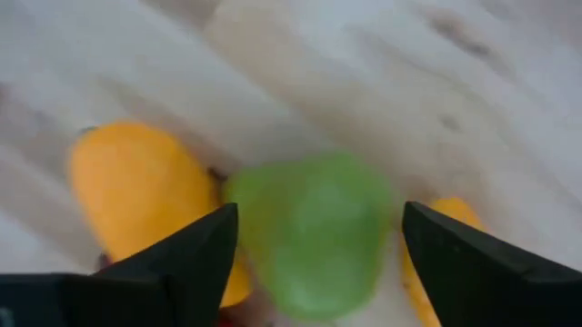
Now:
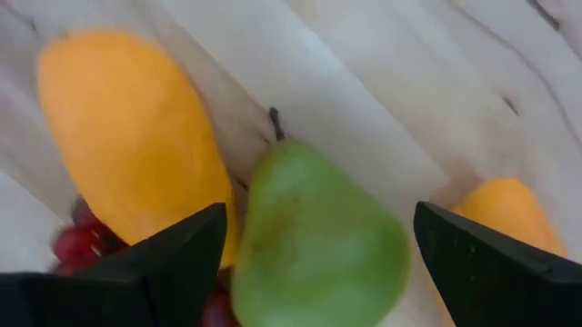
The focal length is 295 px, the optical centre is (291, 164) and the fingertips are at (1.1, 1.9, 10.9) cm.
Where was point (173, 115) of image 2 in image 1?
[178, 187]
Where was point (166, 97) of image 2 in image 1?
[171, 171]
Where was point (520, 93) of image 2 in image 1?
[459, 114]
